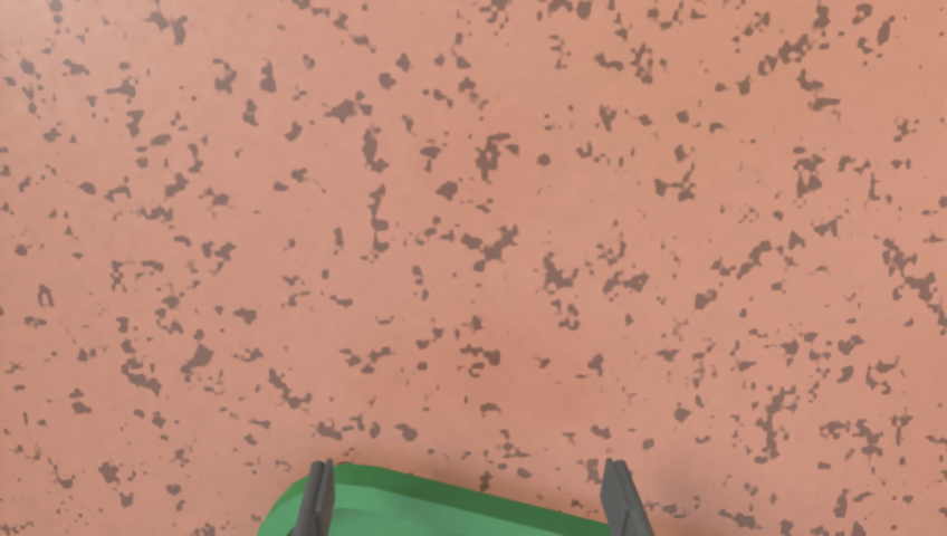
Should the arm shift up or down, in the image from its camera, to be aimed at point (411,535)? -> down
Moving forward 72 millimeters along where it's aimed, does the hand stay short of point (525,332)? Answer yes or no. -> no
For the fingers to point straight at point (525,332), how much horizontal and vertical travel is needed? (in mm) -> 16 to the right and 20 up
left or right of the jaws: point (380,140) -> left
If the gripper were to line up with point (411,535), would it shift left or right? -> left
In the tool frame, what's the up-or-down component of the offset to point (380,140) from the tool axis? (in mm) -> 68 up
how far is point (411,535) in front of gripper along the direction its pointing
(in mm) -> 15
